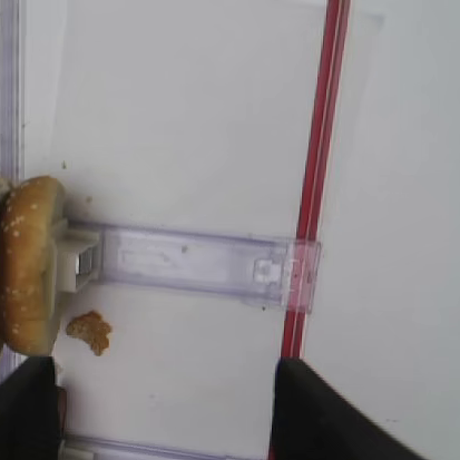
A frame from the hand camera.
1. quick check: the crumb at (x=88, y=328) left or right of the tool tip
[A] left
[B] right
[A] left
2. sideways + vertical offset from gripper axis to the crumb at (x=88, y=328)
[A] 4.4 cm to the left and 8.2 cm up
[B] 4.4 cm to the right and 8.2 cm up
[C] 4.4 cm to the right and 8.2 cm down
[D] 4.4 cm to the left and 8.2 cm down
[D] 4.4 cm to the left and 8.2 cm down
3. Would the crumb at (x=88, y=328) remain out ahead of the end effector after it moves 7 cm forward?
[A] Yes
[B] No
[A] Yes
